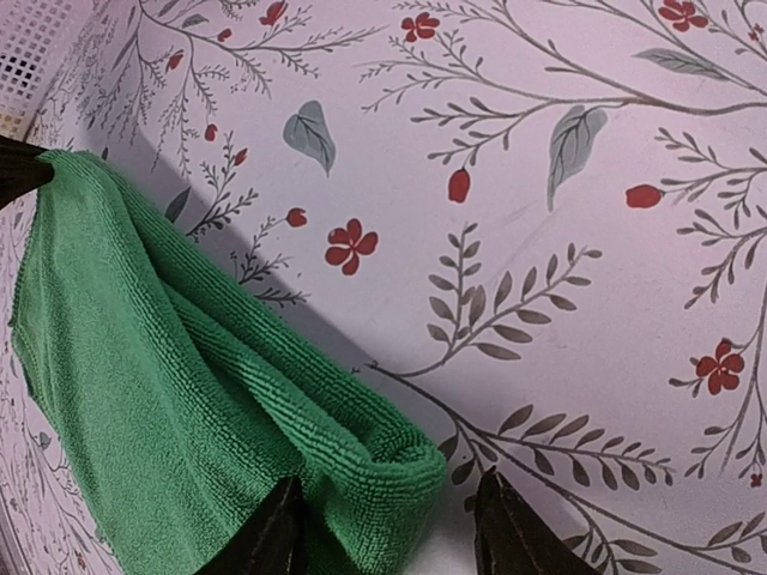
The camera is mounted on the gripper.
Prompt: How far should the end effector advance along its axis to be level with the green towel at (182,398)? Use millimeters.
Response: 18mm

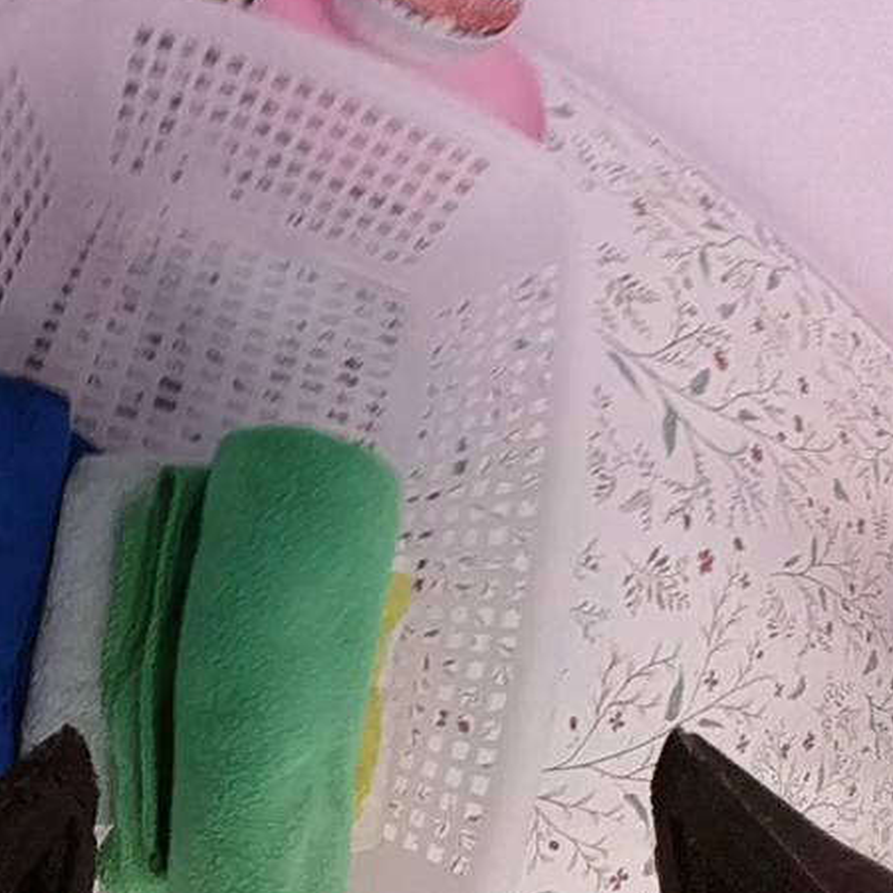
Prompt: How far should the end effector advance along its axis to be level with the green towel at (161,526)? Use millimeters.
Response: 109mm

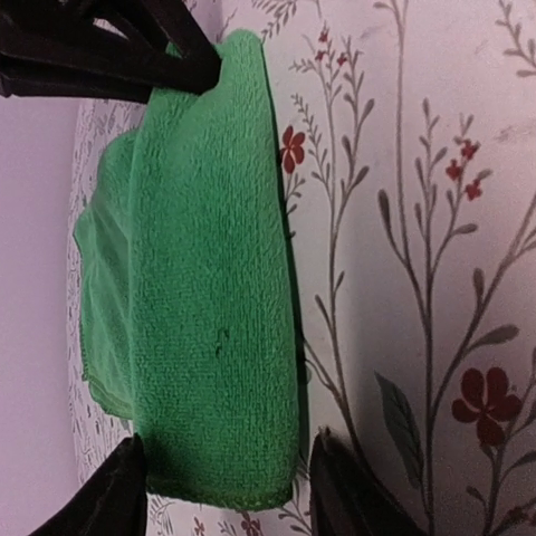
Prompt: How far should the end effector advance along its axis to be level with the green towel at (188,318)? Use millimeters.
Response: 24mm

